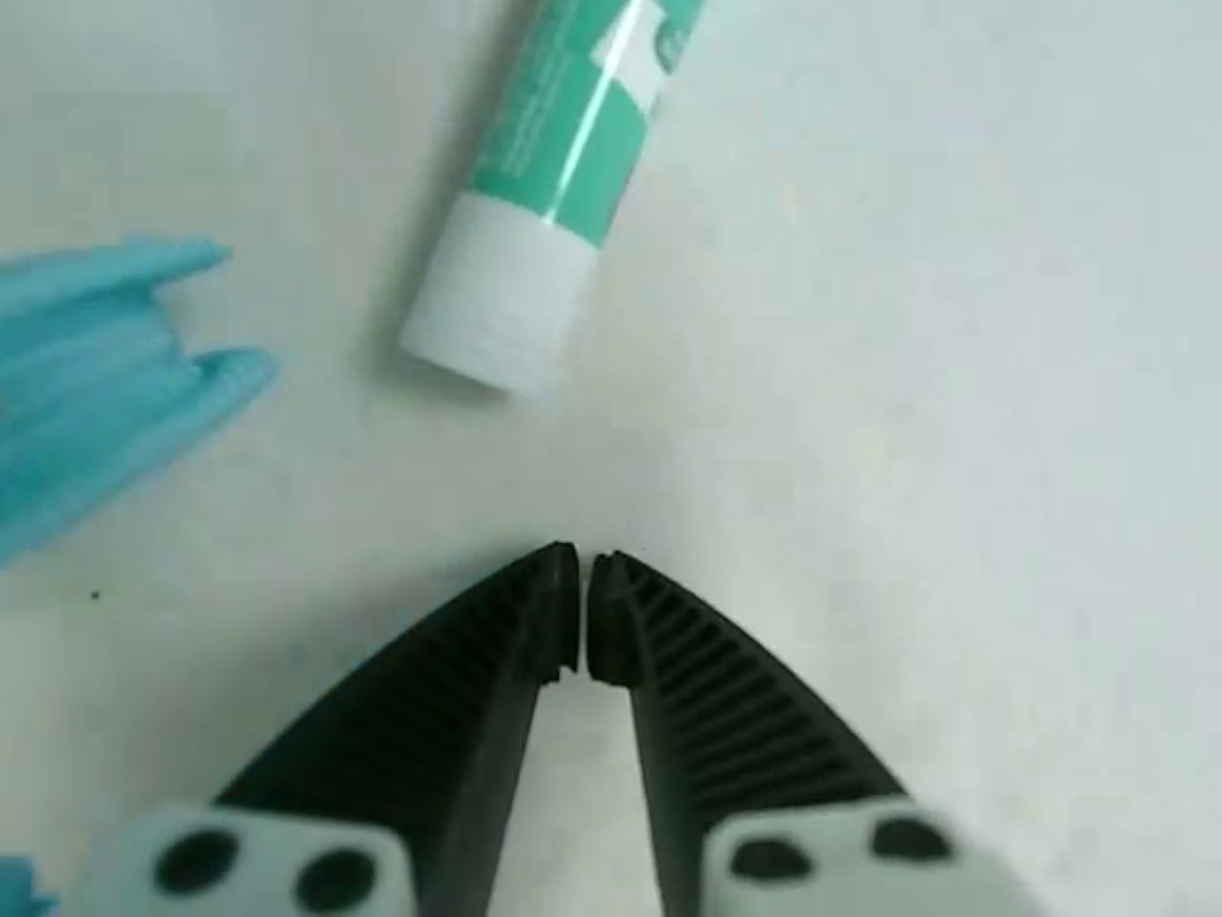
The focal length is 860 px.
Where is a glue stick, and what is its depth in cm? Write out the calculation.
Pixel: (556, 172)
Endpoints: (481, 147), (617, 202)
Span in the image = √((617 - 481)² + (202 - 147)²) = 147 px
Actual span ≈ 2.3 cm
Depth = focal length × actual span / span in the image = 860 × 2.3 / 147 = 13.5 cm
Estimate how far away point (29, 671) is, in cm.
14.2
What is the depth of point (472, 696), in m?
0.099
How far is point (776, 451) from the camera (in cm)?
14.0
